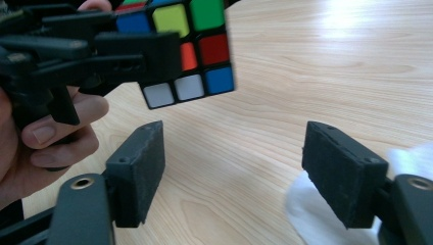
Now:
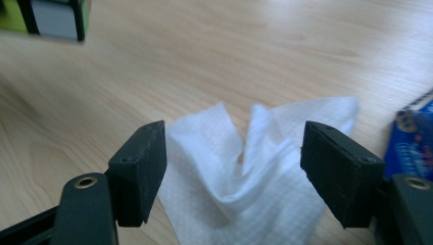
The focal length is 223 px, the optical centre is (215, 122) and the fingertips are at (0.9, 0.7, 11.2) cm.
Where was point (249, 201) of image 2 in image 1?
out of view
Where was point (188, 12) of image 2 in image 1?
[277, 67]
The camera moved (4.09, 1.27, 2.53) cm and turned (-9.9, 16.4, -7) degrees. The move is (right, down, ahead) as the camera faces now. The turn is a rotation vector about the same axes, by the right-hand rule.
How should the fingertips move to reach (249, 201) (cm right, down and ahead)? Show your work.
Same point in image 1: out of view, so can't triangulate
Estimated depth: about 12.4 cm
Right of the camera = (x - centre x) * depth / focal length = (249 - 215) * 12.4 / 223 = 1.9 cm
Down from the camera = (y - centre y) * depth / focal length = (201 - 122) * 12.4 / 223 = 4.4 cm
Offset = (right, down, depth) - fingertips = (1.9, 4.4, 12.4) - (0.9, 0.7, 11.2) = (1.0, 3.7, 1.2) cm
Between the fingers? no
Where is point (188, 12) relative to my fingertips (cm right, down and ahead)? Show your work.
Same point in image 1: (277, 67)
Lens distortion: small
Without the rotation = (277, 67) rotated by (9.9, -16.4, 7) degrees = (222, 31)
Shift in x = 222 - 188 = 34 px
Pixels from centre = 222 - 215 = 7 px
Depth = (focal length * move right - pixels from centre * move ahead) / shift = (223 * 4.09 - 7 * 2.53) / 34 = (912.07 - 17.71) / 34 = 894.36 / 34 = 26.3 cm
Right of the camera = (x - centre x) * depth / focal length = (188 - 215) * 26.3 / 223 = -3.2 cm
Down from the camera = (y - centre y) * depth / focal length = (12 - 122) * 26.3 / 223 = -13.0 cm
Offset = (right, down, depth) - fingertips = (-3.2, -13.0, 26.3) - (0.9, 0.7, 11.2) = (-4.1, -13.7, 15.1) cm
Between the fingers? no
